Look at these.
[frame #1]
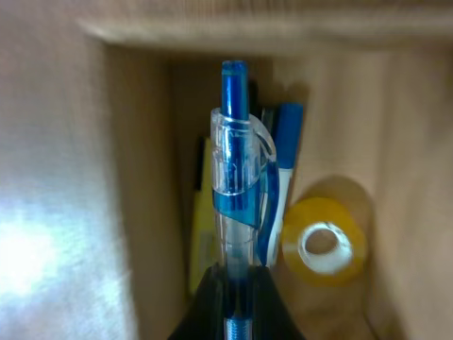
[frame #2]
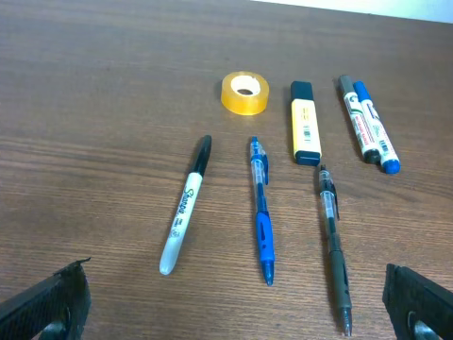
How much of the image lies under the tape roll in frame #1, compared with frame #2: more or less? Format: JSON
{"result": "less"}
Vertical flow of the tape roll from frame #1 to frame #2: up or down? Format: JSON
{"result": "up"}
